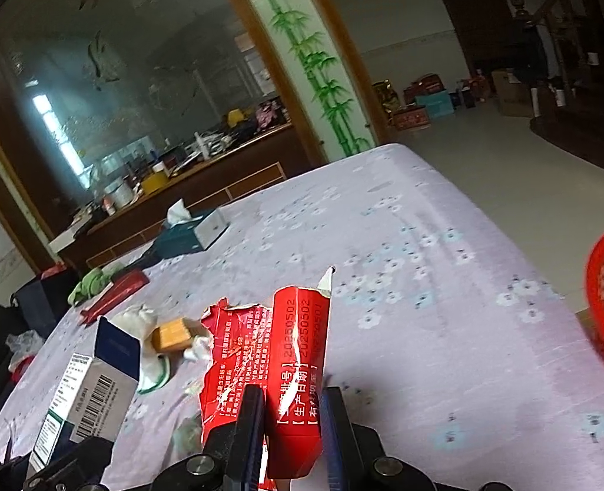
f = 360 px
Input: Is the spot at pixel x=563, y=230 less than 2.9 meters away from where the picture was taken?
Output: yes
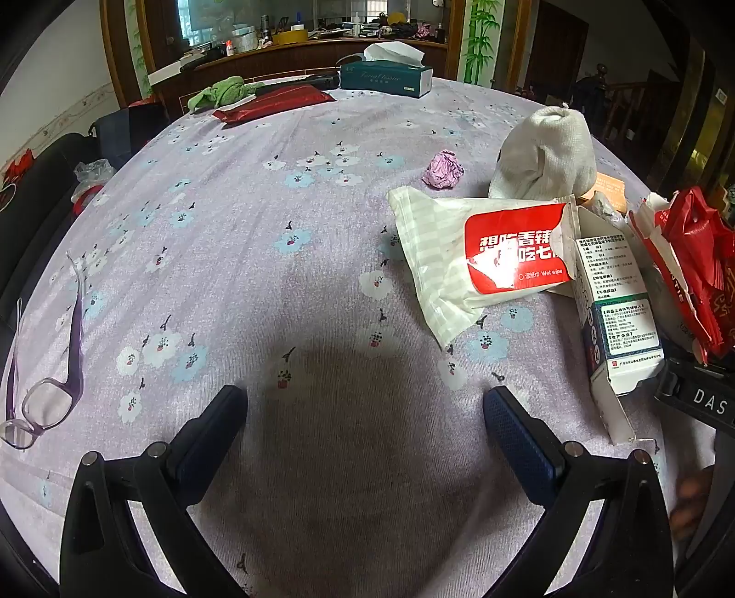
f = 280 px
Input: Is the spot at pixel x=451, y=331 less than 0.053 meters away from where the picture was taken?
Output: no
